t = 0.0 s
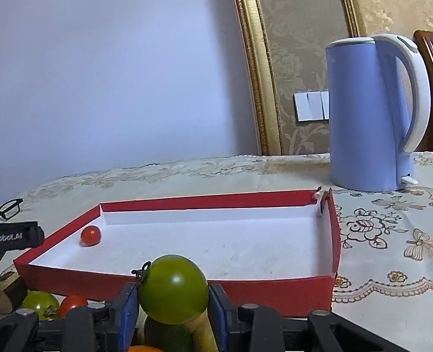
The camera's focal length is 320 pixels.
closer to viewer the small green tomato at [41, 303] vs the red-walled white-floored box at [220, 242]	The small green tomato.
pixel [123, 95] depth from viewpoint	111 cm.
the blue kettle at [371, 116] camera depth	43 cm.
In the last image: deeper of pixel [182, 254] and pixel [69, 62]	Pixel [69, 62].
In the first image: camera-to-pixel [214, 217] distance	41 cm.
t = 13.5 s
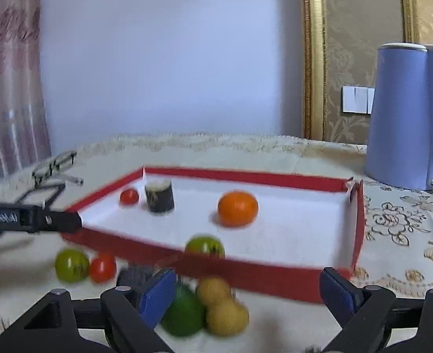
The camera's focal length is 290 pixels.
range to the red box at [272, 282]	20 cm.
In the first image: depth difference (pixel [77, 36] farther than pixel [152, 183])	39 cm.
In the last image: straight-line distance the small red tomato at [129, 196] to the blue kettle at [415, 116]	43 cm.
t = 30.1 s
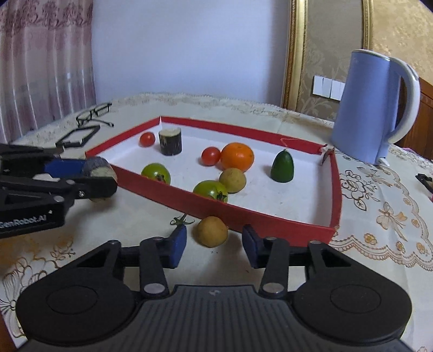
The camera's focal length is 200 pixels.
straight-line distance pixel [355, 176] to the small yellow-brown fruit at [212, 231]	27 cm.
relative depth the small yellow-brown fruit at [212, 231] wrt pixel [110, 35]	-75 cm.
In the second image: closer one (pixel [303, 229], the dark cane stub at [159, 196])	Pixel [303, 229].
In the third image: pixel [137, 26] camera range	86 cm.
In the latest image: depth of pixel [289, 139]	30 cm.
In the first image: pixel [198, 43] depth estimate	106 cm.
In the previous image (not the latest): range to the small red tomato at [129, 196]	39 cm.
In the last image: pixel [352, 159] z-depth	34 cm.
